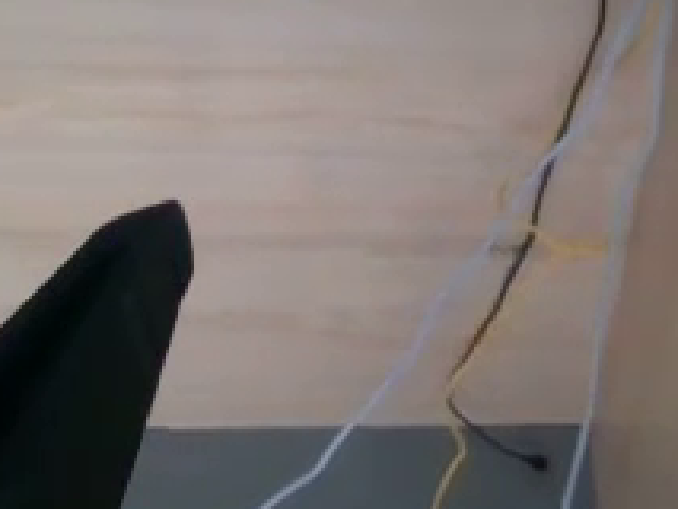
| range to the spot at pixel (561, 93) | 0.892 m |
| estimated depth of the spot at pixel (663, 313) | 0.842 m |
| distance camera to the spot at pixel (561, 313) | 1.086 m |
